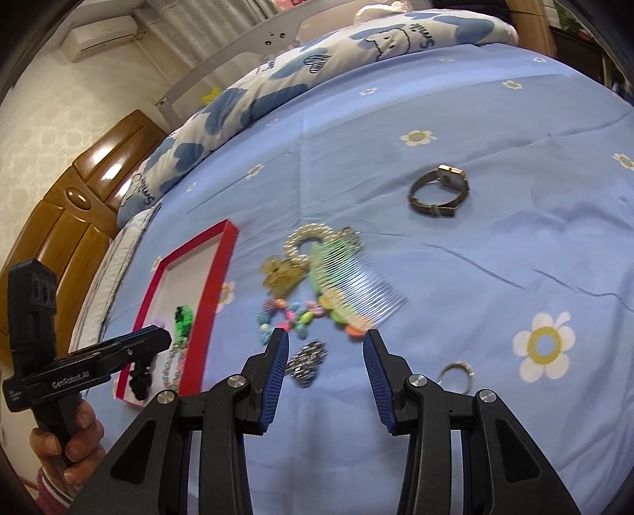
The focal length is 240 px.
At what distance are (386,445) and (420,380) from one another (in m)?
0.082

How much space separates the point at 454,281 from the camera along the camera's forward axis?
0.162 meters

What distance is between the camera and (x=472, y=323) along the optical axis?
0.139 m

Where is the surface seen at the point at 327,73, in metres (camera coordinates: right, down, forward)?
(0.015, -0.648, 0.605)

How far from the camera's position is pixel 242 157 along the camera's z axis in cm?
57.4

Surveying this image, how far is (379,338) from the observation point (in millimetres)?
109

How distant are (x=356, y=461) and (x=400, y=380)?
9.3 centimetres

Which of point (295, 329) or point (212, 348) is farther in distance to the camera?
point (212, 348)

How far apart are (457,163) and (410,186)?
67 mm

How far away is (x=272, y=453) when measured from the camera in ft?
0.474

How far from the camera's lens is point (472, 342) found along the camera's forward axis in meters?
0.132

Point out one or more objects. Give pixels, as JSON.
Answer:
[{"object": "clear-toothed hair comb", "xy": [369, 293]}]

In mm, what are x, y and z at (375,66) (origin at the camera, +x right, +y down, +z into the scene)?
(170, -654, 559)

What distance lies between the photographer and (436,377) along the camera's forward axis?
133 millimetres

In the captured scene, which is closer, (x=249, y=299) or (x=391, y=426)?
(x=391, y=426)

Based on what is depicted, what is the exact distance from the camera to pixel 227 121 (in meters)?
0.723

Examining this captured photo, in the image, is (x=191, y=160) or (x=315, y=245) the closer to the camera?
(x=315, y=245)

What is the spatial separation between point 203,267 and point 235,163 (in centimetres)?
35.1
